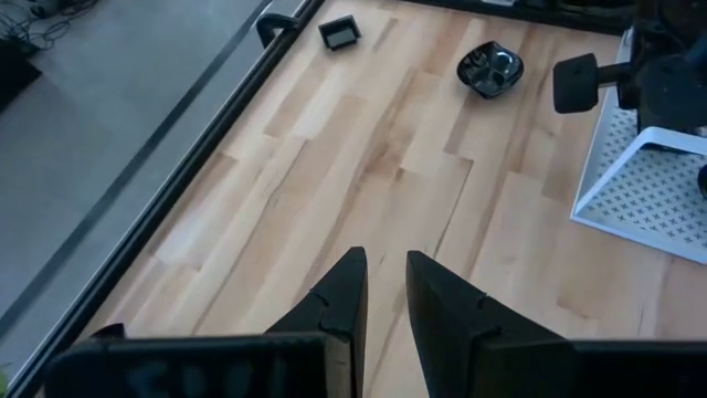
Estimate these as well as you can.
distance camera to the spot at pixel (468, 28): 0.576 metres
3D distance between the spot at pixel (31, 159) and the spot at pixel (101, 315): 1.997 metres
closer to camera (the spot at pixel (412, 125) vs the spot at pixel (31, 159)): the spot at pixel (412, 125)
